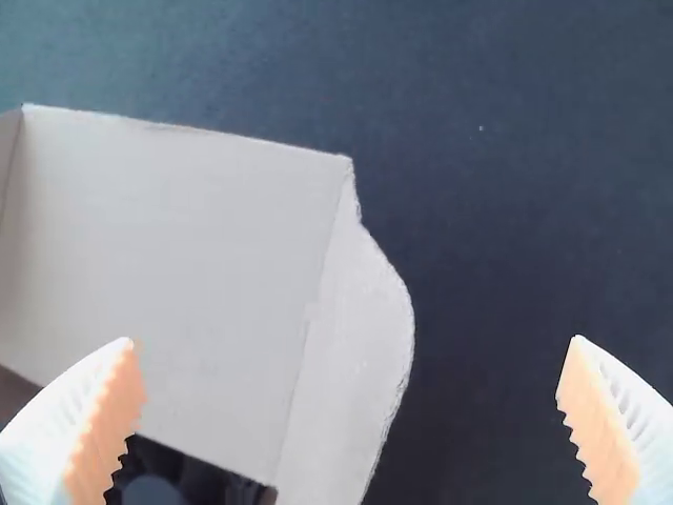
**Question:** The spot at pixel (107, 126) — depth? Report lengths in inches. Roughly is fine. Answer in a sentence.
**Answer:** The estimated depth of the spot at pixel (107, 126) from the camera is 9 in.

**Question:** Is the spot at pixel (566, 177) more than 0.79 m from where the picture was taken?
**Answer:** No

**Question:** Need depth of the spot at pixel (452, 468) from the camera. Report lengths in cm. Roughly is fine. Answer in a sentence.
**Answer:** The range from the camera to the spot at pixel (452, 468) is 30 cm.

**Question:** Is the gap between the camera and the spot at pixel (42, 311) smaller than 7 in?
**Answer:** No

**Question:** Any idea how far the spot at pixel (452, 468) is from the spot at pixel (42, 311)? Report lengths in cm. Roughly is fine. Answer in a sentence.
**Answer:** A string stretched from the spot at pixel (452, 468) to the spot at pixel (42, 311) would measure 23 cm.

